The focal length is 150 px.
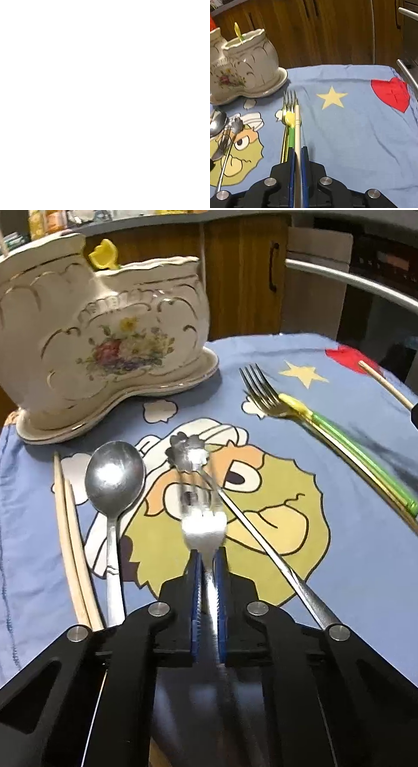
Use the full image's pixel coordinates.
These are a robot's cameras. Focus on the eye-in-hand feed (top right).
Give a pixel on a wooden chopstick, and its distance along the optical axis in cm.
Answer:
(297, 131), 13.6 cm

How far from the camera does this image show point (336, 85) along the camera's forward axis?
268mm

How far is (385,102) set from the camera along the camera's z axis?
0.220 meters

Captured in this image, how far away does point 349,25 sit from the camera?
36.73 inches

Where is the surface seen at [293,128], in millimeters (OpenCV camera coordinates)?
(-28, 33, 201)

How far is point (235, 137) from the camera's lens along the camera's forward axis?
0.706 ft

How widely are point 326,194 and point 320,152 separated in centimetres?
10.6

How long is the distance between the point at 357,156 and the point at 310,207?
0.114 metres

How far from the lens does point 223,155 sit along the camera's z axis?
0.626ft

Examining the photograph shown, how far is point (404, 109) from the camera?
0.201 meters

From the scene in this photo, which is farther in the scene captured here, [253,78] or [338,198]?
[253,78]

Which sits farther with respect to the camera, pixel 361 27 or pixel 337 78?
pixel 361 27

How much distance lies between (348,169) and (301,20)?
1.021 meters

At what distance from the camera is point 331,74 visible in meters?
0.292

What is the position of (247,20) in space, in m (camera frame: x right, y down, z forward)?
(-0.473, -0.635, 0.929)

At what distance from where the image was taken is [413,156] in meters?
0.145

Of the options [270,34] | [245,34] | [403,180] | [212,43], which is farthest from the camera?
[270,34]

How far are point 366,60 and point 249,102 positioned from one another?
3.422 feet
